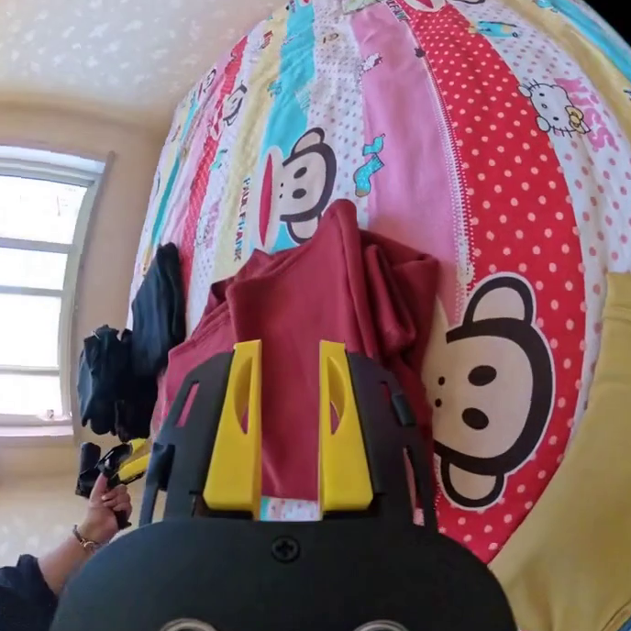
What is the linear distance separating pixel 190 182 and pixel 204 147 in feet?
0.380

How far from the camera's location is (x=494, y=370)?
0.175 meters

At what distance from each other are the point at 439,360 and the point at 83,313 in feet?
5.227

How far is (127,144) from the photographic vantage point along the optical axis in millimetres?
1114

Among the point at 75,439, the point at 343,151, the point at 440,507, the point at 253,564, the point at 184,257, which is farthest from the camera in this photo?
the point at 75,439

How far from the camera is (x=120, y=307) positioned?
1184 millimetres

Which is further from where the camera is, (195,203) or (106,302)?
(106,302)

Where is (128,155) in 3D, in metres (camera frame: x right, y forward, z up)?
(-1.074, 1.136, 1.026)

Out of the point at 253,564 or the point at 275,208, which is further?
the point at 275,208

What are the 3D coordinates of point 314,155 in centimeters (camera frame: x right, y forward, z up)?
(0.3, 33.7, 23.2)

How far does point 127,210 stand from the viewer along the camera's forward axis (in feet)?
3.864

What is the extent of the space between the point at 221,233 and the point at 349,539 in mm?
507

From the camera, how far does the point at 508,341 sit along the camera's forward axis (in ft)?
0.564

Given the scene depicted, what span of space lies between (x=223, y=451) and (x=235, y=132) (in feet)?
2.178

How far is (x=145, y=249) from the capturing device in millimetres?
842

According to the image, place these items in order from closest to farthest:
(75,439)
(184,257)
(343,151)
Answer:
1. (343,151)
2. (184,257)
3. (75,439)

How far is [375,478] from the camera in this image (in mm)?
61

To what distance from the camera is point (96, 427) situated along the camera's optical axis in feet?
1.738

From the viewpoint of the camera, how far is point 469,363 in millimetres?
190

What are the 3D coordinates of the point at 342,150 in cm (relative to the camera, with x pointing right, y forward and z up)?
(4.0, 30.7, 21.9)

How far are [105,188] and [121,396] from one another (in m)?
1.286

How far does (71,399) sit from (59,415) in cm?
19.9

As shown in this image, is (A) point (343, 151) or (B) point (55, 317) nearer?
(A) point (343, 151)
